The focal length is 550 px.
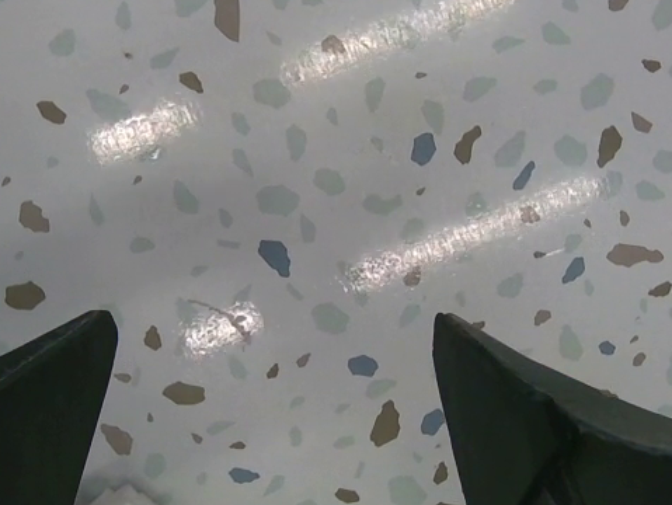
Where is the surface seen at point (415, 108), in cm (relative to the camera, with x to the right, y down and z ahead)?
(3.8, -6.9, 26.4)

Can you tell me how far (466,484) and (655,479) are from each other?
0.224ft

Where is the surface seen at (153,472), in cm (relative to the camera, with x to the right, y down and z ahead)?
(-9.6, 11.5, 28.5)

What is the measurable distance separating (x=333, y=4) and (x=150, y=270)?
0.501 feet

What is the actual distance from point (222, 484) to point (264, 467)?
24mm

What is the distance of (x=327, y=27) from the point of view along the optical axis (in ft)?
0.822

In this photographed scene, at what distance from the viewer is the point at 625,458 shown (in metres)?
0.066

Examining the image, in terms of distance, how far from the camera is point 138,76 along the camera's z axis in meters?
0.243

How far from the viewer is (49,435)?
106mm

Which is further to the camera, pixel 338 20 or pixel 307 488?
pixel 307 488

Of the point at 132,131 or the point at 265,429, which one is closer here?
the point at 132,131

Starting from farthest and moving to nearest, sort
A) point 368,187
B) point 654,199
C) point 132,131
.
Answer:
point 654,199 > point 368,187 > point 132,131

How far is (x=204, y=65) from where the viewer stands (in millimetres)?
246

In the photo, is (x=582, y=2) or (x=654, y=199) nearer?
(x=582, y=2)

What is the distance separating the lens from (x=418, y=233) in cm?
27.8

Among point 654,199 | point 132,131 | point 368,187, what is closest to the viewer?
point 132,131

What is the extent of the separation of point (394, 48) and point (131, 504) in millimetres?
257

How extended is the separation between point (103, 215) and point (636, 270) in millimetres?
275

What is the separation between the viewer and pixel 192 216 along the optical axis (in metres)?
0.260

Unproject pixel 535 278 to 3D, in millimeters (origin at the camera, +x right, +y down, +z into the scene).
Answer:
(103, 13, 291)

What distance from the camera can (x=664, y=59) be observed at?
0.907ft

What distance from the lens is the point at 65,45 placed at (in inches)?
9.27

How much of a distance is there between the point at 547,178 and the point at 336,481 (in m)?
0.195
